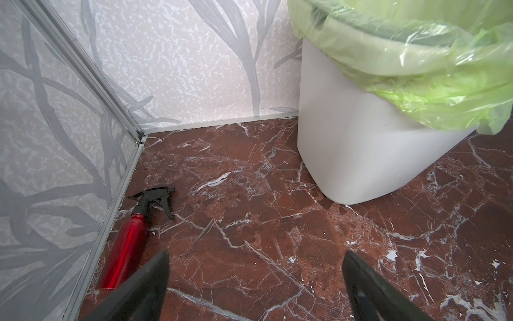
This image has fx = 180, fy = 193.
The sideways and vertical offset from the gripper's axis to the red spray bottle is 22.5 cm to the left and 20.0 cm down.
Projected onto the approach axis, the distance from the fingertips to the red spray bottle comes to 13.5 cm.
